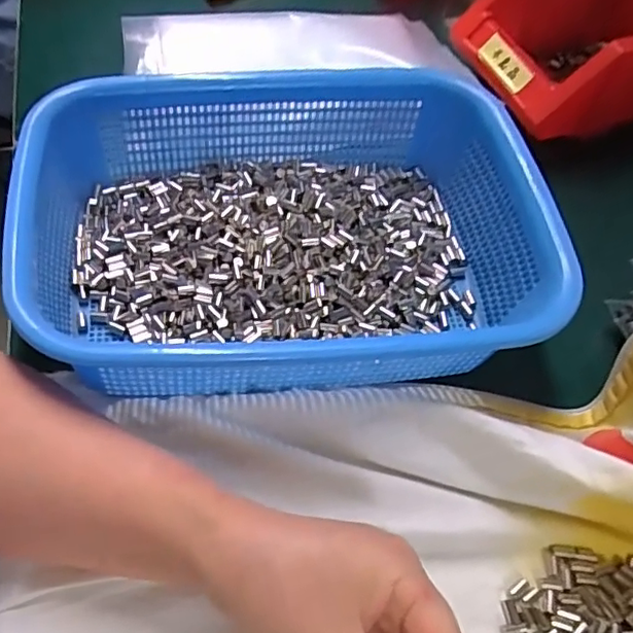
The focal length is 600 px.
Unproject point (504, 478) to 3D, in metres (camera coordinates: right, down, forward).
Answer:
(0.093, 0.081, 0.304)

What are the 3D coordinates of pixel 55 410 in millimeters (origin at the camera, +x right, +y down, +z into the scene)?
(-119, 42, 258)

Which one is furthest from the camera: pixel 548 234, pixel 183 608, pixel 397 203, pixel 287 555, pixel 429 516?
pixel 397 203

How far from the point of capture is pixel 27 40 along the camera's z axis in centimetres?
57.0

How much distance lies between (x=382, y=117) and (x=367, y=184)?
4.3 cm

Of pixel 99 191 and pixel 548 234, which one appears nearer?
pixel 548 234

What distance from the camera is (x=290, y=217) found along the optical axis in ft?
1.278

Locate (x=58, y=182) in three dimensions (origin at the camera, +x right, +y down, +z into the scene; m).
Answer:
(-0.163, -0.084, 0.372)

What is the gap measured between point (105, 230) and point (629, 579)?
352 millimetres

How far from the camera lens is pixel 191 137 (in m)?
0.403

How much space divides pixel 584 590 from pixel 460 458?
0.283ft

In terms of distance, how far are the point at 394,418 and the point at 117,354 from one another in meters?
0.138

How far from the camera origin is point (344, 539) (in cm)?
23.1

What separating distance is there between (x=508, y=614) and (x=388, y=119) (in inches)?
12.08

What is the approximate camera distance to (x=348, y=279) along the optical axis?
0.376 metres

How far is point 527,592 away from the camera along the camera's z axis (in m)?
0.294

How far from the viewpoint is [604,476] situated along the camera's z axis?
0.929 ft

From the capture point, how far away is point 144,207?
39.4 cm

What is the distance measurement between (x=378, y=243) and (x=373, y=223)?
15 mm

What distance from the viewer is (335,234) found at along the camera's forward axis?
38.6 cm

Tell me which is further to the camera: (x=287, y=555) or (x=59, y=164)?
(x=59, y=164)

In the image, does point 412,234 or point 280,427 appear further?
point 412,234

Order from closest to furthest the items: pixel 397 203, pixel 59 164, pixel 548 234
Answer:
pixel 548 234, pixel 59 164, pixel 397 203
